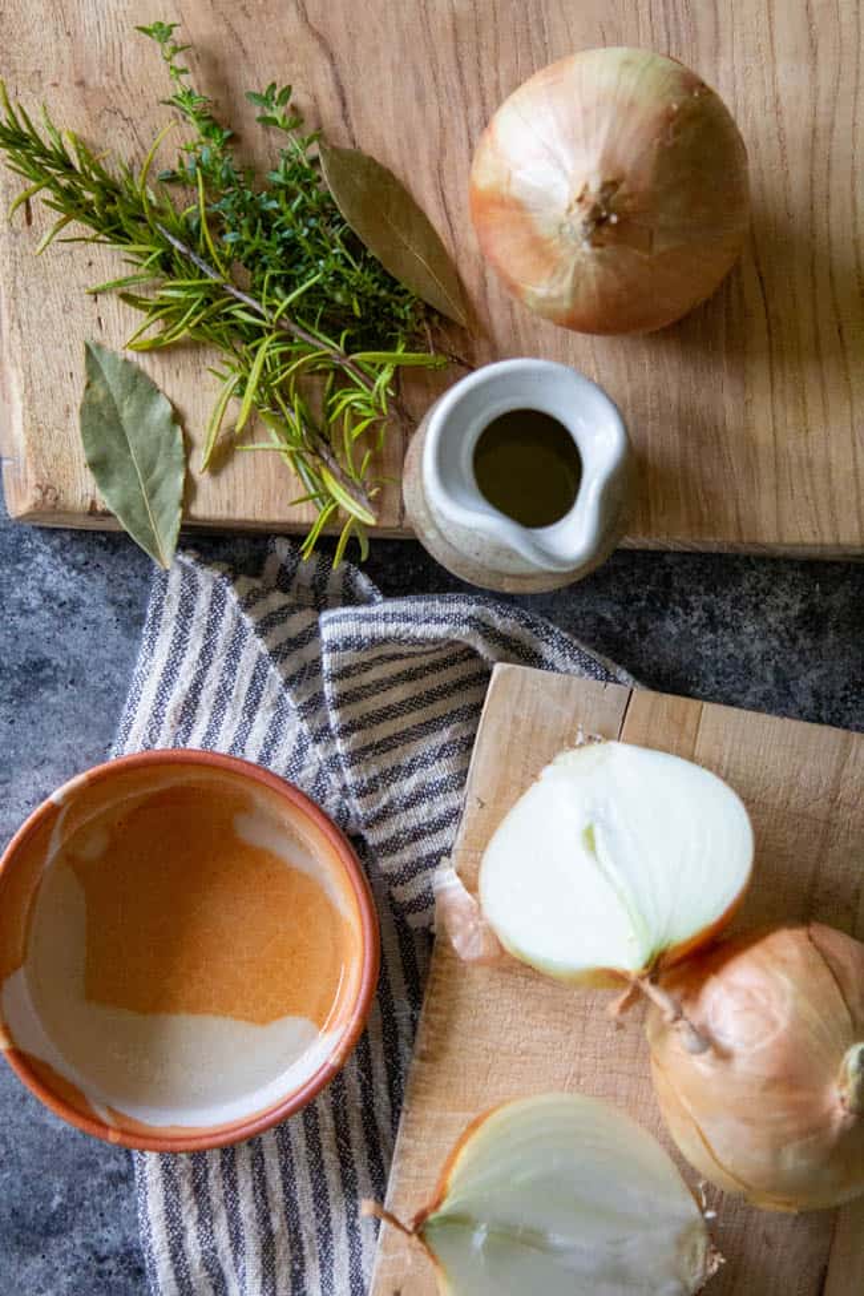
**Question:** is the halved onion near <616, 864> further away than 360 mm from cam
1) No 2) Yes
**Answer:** 2)

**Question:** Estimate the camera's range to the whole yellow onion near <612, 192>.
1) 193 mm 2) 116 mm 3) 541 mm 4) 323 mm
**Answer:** 3)

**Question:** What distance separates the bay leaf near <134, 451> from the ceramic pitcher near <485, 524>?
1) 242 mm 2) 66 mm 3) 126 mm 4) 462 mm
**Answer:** 3)

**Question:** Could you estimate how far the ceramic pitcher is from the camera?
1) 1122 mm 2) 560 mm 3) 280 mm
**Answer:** 2)

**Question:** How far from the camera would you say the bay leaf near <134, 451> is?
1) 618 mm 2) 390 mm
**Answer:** 1)

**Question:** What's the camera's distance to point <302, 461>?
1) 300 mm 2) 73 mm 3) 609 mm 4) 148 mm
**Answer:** 3)

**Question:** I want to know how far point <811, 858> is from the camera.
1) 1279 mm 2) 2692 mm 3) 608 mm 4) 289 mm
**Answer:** 3)

